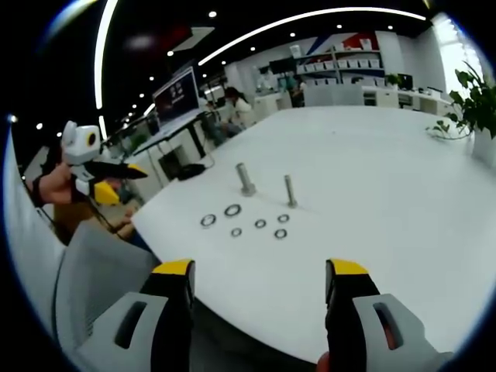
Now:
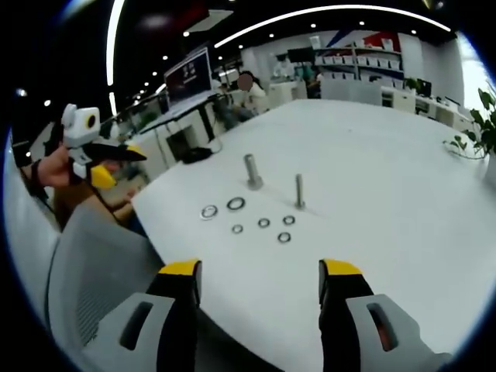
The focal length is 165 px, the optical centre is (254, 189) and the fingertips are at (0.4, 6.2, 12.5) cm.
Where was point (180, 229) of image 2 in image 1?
[182, 238]
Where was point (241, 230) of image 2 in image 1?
[240, 233]
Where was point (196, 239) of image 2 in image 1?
[198, 246]
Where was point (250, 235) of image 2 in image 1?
[248, 236]
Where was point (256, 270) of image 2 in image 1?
[257, 267]
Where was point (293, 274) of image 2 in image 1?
[292, 266]
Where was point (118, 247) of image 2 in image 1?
[123, 260]
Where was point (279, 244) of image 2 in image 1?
[276, 241]
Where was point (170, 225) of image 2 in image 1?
[171, 237]
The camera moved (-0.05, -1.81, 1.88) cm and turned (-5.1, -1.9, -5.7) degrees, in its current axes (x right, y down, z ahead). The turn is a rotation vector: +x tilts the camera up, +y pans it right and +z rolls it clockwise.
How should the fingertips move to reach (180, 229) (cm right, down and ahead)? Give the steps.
In image 1: (182, 238)
Lens distortion: too large to triangulate
Depth: about 28.1 cm
Right of the camera: about -13.7 cm
Down from the camera: about 7.4 cm
From the fingertips = (right, down, depth) - fingertips = (-13.7, 7.4, 28.1) - (0.4, 6.2, 12.5) = (-14.1, 1.2, 15.6) cm
Would closing now pinch that exact spot? no
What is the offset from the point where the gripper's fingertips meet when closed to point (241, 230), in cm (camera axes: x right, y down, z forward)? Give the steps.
In image 1: (240, 233)
Lens distortion: small
Corrected for the turn = (240, 233) rotated by (5.1, 1.9, 5.7) degrees = (242, 216)
Disparity in y = 216 - 230 = -14 px
Pixels from centre = 216 - 189 = 27 px
Depth = (focal length * move down - pixels from centre * move ahead) / disparity = (165 * (-1.81) - 27 * 1.88) / (-14) = (-298.65 - 50.76) / (-14) = -349.41 / (-14) = 25.0 cm
Right of the camera: about -2.0 cm
Down from the camera: about 6.4 cm
From the fingertips = (right, down, depth) - fingertips = (-2.0, 6.4, 25.0) - (0.4, 6.2, 12.5) = (-2.4, 0.2, 12.5) cm
Would closing now pinch that exact spot? no
